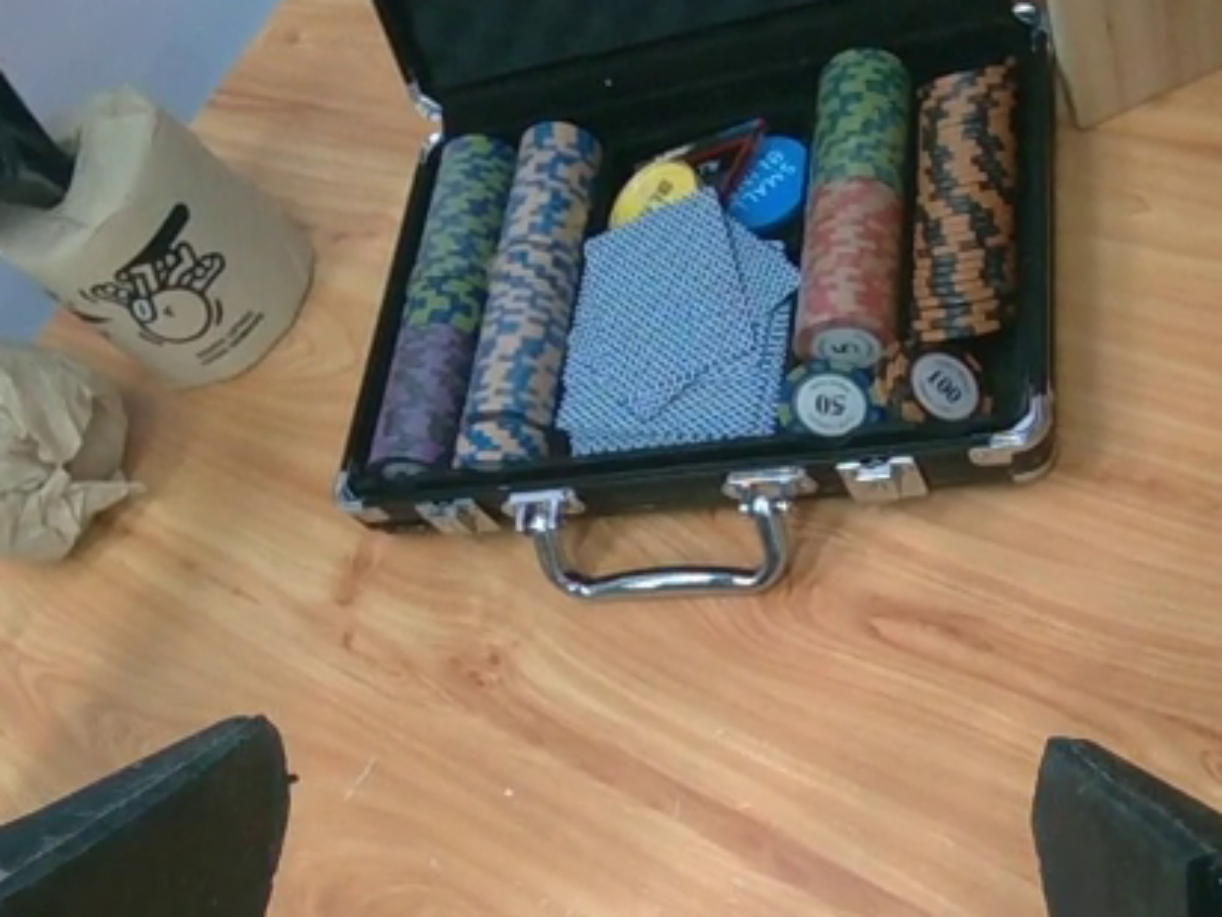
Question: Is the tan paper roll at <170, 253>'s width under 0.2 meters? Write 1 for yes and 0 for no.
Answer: 1

